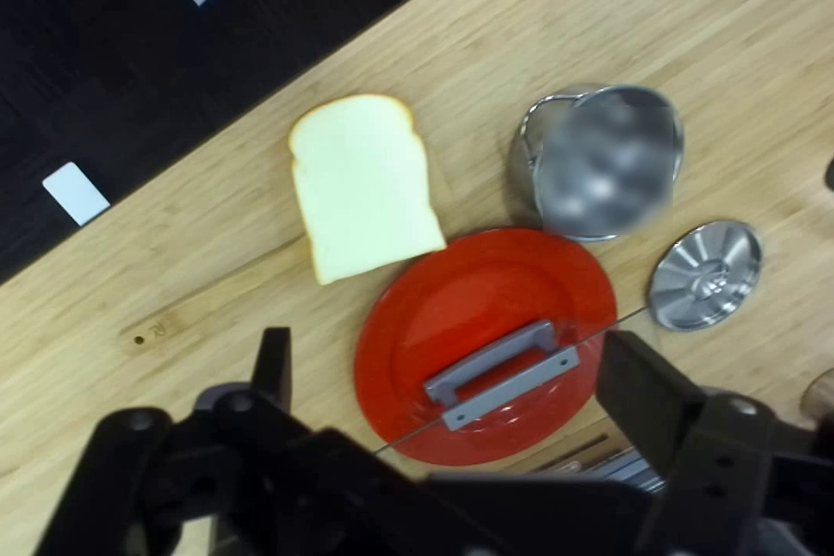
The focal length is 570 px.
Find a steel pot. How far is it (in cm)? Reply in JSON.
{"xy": [600, 136], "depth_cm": 47.5}
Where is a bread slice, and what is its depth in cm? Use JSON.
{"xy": [355, 144], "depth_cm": 43.1}
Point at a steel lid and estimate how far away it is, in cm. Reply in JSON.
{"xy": [706, 272], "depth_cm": 56.0}
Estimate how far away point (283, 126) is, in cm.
43.0
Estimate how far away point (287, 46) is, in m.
1.193
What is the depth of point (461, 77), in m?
0.442
